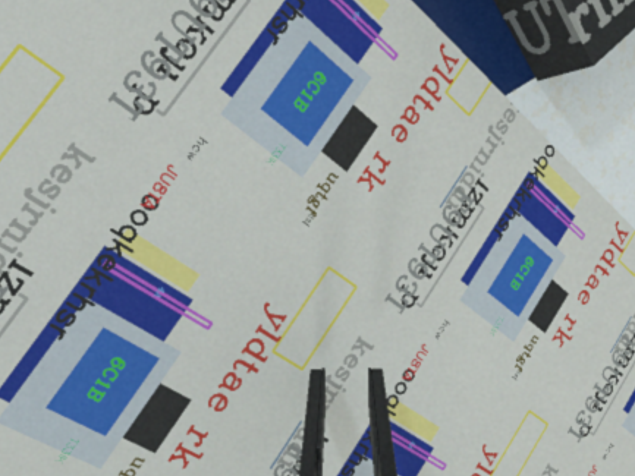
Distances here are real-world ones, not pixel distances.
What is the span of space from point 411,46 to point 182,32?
0.066 meters

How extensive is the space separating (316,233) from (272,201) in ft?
0.052

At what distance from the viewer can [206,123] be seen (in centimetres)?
14.1

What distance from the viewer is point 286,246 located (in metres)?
0.151

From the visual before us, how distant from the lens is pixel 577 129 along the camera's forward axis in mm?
182

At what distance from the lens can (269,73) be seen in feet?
0.477

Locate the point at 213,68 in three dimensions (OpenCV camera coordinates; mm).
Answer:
(-27, -44, 141)

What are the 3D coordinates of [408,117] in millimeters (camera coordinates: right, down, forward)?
(28, -36, 160)

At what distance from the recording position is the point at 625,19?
0.154 metres

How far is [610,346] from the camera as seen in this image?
0.643 ft

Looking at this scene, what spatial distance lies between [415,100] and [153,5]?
77 mm

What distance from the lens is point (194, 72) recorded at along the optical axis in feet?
0.456

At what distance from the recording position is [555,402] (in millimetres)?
189

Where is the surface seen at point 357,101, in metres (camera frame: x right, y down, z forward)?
(0.012, -0.040, 0.154)

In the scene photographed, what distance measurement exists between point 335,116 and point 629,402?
0.529 ft

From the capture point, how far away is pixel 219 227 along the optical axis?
0.474 feet
